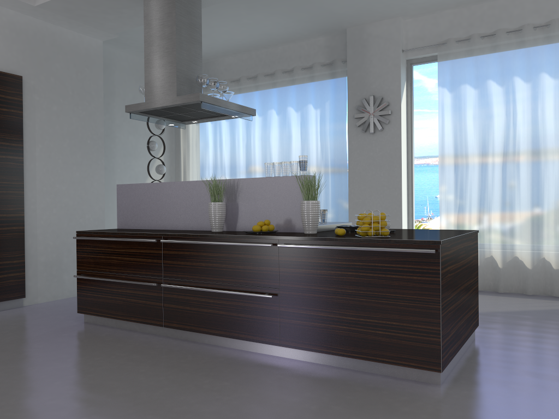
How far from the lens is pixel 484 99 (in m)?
5.82

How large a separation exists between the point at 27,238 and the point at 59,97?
168cm

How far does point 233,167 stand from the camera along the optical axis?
777cm

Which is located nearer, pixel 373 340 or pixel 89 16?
pixel 373 340

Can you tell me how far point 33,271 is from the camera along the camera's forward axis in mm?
5381

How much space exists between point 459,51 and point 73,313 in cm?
536

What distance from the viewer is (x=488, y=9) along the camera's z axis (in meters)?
5.86

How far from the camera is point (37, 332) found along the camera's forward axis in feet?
13.6

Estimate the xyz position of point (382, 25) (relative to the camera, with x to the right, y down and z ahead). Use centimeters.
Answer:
(136, -243, 639)

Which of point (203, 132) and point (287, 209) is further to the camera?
point (203, 132)

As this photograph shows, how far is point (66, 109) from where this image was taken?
5747 millimetres

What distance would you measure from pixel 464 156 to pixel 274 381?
13.7 ft

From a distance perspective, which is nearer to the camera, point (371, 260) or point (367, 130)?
point (371, 260)

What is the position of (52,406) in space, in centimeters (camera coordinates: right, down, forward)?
(-122, 106, 260)

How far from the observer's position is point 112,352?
3563 millimetres

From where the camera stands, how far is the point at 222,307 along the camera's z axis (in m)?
3.60

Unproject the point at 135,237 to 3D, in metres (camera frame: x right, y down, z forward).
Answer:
(-1.21, 0.24, 4.07)

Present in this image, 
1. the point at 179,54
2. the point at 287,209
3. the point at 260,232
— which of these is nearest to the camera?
the point at 260,232

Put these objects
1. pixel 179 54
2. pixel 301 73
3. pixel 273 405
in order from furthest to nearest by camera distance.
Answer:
pixel 301 73 → pixel 179 54 → pixel 273 405

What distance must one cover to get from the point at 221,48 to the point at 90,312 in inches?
183

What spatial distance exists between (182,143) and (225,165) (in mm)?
977

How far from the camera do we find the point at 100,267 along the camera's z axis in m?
4.31

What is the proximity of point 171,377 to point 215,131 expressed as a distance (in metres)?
5.46
